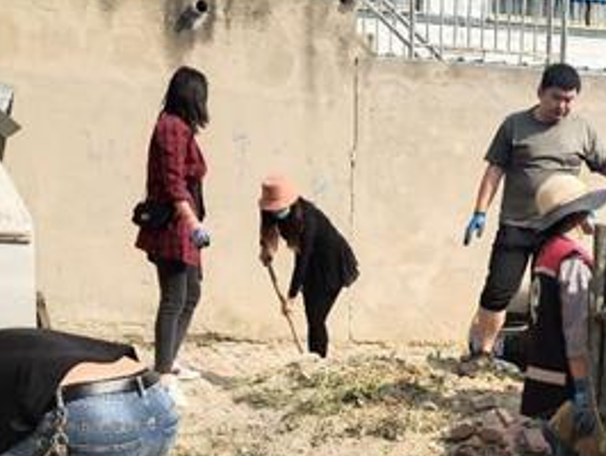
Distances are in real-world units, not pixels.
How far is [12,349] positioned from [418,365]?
4.35 m

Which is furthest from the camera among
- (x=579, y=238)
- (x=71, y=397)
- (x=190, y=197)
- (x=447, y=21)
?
(x=447, y=21)

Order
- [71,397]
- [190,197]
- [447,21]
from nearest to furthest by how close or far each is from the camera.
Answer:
[71,397] → [190,197] → [447,21]

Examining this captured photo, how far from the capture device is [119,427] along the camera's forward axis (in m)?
3.24

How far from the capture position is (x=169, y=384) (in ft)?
22.4

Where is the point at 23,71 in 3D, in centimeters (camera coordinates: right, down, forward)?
(-193, -107, 867)

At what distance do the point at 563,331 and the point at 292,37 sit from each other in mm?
5369

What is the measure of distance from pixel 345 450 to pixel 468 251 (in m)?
4.14

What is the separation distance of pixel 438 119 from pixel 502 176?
2.63 meters

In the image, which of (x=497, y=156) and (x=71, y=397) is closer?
(x=71, y=397)

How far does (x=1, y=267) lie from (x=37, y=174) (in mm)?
3674

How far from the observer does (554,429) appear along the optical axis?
4450mm

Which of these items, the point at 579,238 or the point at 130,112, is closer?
the point at 579,238

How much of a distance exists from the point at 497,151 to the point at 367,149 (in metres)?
2.77

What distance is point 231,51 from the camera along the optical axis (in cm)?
917

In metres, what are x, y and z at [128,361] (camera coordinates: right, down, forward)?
(-0.50, 0.38, 3.44)

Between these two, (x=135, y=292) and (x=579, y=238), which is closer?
(x=579, y=238)

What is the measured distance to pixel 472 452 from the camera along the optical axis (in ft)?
19.2

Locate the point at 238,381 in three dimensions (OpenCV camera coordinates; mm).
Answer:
(-403, 956, 7397)

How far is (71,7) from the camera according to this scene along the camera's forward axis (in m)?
8.74

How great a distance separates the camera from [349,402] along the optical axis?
6537mm

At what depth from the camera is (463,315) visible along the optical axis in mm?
9910

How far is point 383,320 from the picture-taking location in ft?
32.0
